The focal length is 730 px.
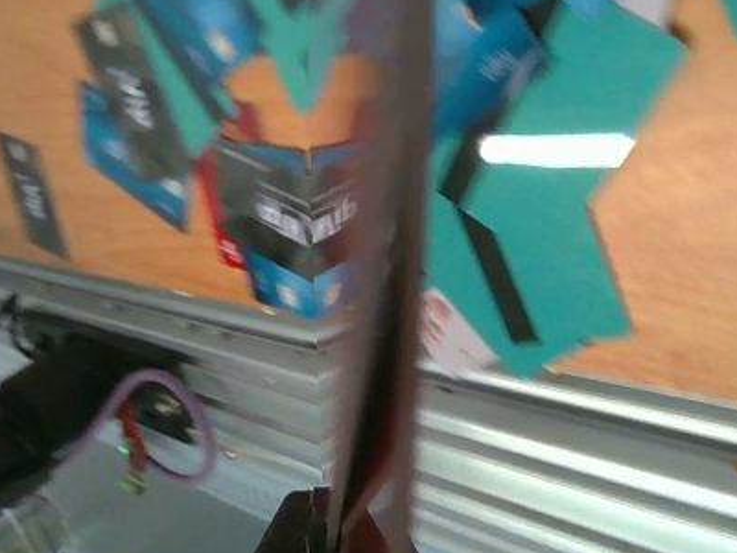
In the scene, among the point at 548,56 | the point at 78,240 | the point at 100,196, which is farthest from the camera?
the point at 78,240

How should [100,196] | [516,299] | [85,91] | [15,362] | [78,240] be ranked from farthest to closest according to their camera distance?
[15,362]
[78,240]
[100,196]
[85,91]
[516,299]

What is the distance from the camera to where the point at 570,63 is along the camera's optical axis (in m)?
0.209

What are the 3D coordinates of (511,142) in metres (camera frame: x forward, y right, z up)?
(0.234, 0.045, 0.043)

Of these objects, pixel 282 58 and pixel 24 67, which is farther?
pixel 24 67

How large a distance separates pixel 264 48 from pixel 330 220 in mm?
74

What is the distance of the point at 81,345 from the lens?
1.603 ft

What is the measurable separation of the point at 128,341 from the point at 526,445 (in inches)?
11.13

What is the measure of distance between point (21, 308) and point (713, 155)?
513mm

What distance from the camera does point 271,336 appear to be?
39.3 centimetres

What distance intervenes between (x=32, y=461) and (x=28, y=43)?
25.1 centimetres

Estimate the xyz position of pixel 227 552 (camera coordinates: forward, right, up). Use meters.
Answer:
(0.538, -0.106, -0.206)

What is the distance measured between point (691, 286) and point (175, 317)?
0.989ft

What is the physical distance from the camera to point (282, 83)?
0.284 m

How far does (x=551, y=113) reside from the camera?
221 millimetres

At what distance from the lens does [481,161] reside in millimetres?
244

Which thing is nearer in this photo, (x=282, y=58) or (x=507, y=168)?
(x=507, y=168)

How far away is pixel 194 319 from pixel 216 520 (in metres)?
0.182

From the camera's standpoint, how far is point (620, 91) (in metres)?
0.206

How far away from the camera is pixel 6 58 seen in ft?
1.320

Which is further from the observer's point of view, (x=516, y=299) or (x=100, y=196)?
(x=100, y=196)

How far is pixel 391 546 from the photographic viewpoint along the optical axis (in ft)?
0.244

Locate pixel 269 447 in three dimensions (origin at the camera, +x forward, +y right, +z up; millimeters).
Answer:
(422, -58, -99)
